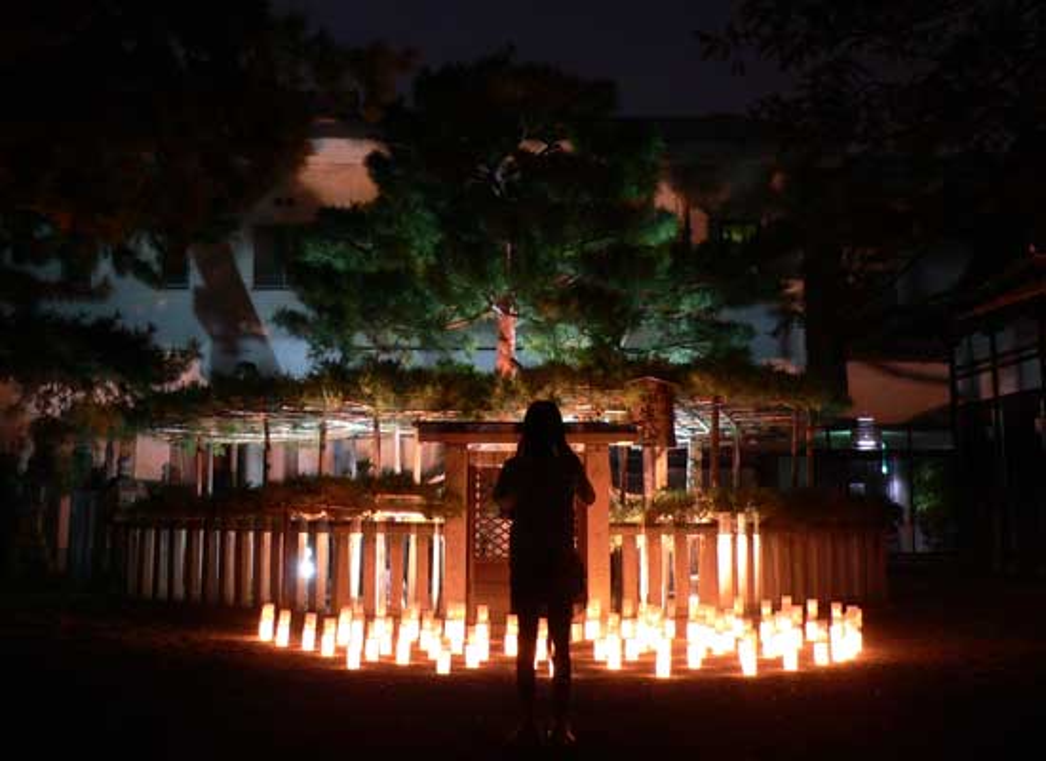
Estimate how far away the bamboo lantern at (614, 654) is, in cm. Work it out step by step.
Edges: (614, 633), (614, 670)
Real size ≈ 28.5 cm
Size in the image = 670 − 633 = 37 px
Focal length ≈ 1060 px
Distance = focal length × real size / size in the image = 1060 × 28.5 / 37 = 816.5 cm
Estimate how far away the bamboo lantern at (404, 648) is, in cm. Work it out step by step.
Edges: (403, 634), (401, 665)
Real size ≈ 25.2 cm
Size in the image = √((403 − 401)² + (665 − 634)²) = 31 px
Distance = focal length × real size / size in the image = 1060 × 25.2 / 31 = 861.7 cm
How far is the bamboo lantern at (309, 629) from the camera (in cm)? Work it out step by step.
Edges: (310, 612), (307, 651)
Real size ≈ 34.9 cm
Size in the image = √((310 − 307)² + (651 − 612)²) = 39 px
Distance = focal length × real size / size in the image = 1060 × 34.9 / 39 = 948.6 cm
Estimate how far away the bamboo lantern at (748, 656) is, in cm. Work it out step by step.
Edges: (746, 635), (748, 676)
Real size ≈ 30.6 cm
Size in the image = √((748 − 746)² + (676 − 635)²) = 41 px
Distance = focal length × real size / size in the image = 1060 × 30.6 / 41 = 791.1 cm
